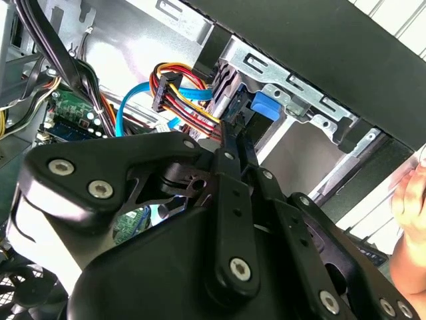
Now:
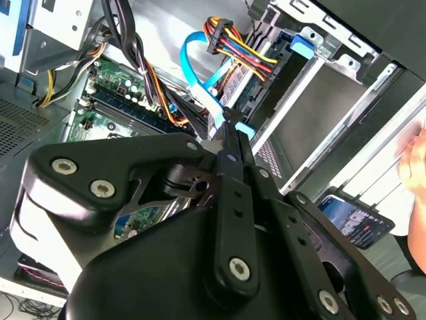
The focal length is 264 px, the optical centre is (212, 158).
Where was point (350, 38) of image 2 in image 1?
[322, 100]
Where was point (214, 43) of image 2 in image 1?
[158, 101]
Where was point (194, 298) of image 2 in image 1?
on the gripper
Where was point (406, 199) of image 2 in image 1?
[400, 232]
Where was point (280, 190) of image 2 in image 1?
hidden
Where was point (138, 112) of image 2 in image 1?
hidden
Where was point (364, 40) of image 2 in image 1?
[339, 103]
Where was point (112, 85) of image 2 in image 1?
[74, 117]
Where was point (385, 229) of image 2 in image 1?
[377, 262]
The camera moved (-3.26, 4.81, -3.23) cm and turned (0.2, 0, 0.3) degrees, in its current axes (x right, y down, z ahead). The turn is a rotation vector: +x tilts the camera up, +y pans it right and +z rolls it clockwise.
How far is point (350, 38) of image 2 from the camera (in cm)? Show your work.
Same point in image 1: (322, 100)
Lens distortion: small
With the camera's turn undone = (322, 100) rotated by (-0.2, 0, -0.3) degrees = (322, 100)
Parallax in y = 100 - 38 = 62 px
Pixels from centre = 100 - 158 = -58 px
Depth = (focal length × move down - pixels from centre × move ahead) / parallax = (264 × 4.81 - (-58) × (-3.23)) / 62 = (1269.84 - 187.34) / 62 = 1082.5 / 62 = 17.5 cm
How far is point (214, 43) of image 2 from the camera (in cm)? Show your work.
Same point in image 1: (158, 101)
Lens distortion: small
With the camera's turn undone = (158, 101) rotated by (-0.2, 0, -0.3) degrees = (158, 102)
Parallax in y = 102 - 43 = 59 px
Pixels from centre = 102 - 158 = -56 px
Depth = (focal length × move down - pixels from centre × move ahead) / parallax = (264 × 4.81 - (-56) × (-3.23)) / 59 = (1269.84 - 180.88) / 59 = 1088.96 / 59 = 18.5 cm
